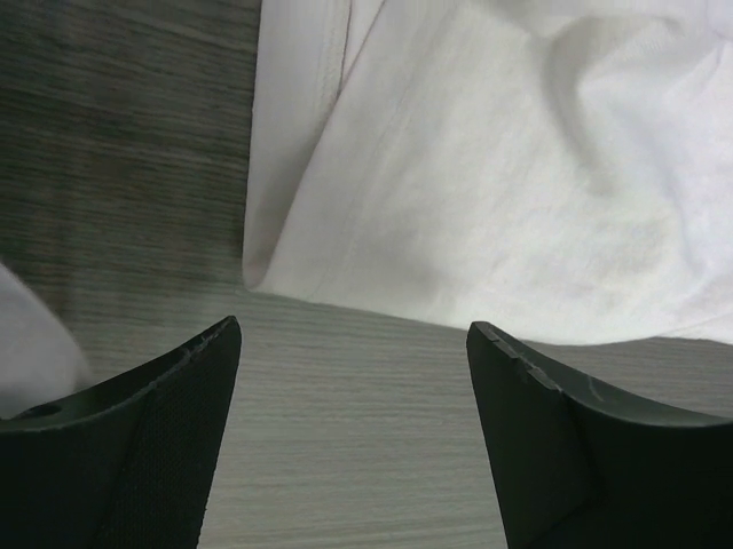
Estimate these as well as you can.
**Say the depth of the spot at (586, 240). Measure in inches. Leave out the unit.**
7.8

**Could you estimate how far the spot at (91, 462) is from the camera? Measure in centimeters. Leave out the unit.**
6.9

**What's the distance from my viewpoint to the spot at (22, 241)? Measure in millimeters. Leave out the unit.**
141

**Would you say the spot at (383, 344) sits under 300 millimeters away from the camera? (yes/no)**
yes

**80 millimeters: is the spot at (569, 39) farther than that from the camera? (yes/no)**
yes

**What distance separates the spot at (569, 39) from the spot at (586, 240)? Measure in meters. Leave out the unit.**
0.083

